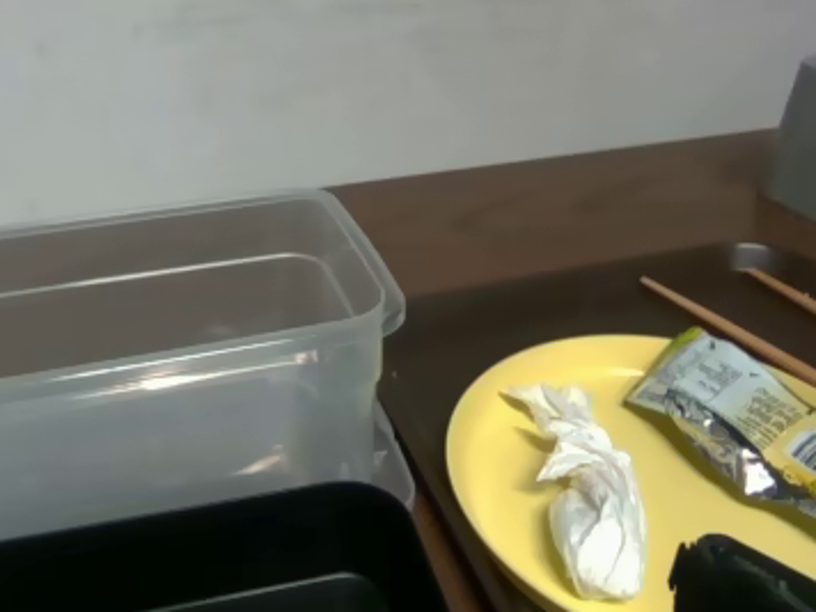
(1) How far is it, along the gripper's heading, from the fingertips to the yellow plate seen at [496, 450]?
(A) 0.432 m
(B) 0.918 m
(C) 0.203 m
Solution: C
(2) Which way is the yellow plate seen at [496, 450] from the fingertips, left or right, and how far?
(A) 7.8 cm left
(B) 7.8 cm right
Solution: B
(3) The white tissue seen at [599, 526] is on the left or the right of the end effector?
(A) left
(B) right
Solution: B
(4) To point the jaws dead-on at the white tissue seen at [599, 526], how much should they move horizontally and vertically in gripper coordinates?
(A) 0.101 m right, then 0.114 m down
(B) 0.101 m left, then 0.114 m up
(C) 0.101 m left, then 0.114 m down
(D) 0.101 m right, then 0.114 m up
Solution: A
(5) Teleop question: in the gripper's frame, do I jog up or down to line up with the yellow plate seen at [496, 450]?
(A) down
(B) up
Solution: A
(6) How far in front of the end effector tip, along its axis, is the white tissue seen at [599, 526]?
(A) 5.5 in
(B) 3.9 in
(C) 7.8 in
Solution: A
